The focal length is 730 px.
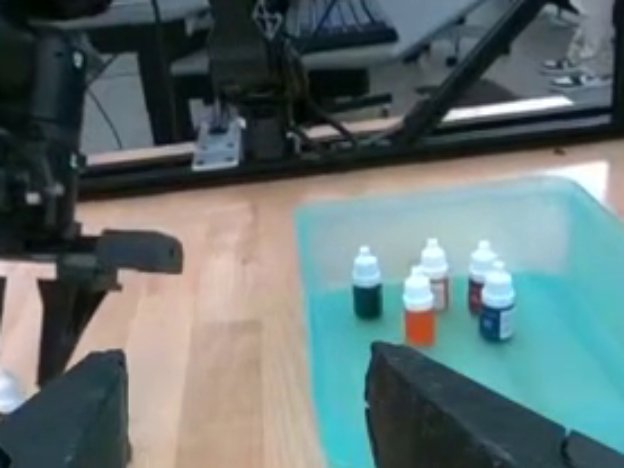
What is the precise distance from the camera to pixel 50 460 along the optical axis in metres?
0.07

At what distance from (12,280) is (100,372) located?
554 mm

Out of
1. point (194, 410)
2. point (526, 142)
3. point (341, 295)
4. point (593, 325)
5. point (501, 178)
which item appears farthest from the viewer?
point (526, 142)

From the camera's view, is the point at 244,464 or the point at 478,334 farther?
the point at 478,334

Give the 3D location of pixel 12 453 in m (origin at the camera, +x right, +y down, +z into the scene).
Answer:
(-0.029, 0.021, 0.067)

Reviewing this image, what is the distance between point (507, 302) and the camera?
0.46 m

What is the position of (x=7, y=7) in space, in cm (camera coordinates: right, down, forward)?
(-15.8, -11.9, 36.0)

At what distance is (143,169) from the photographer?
2.650 feet

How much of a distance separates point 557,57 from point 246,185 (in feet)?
11.07

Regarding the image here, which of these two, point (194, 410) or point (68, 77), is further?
point (194, 410)

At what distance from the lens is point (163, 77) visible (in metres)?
1.13

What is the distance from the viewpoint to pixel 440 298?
0.50 meters

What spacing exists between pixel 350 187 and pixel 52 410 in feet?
2.16

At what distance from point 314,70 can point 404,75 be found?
15.8 cm

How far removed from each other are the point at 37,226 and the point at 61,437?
32.0cm

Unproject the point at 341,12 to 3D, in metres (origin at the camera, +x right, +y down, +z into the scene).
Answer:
(0.040, -0.338, 1.139)

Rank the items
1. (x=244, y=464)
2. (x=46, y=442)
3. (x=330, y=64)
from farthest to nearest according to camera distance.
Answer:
(x=330, y=64) → (x=244, y=464) → (x=46, y=442)

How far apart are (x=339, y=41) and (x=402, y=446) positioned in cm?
97.3

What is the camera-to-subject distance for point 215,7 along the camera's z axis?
0.69 m

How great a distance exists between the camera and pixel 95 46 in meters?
1.15

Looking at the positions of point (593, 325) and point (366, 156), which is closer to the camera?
point (593, 325)

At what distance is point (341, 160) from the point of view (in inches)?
30.42

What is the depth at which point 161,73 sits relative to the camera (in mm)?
1135
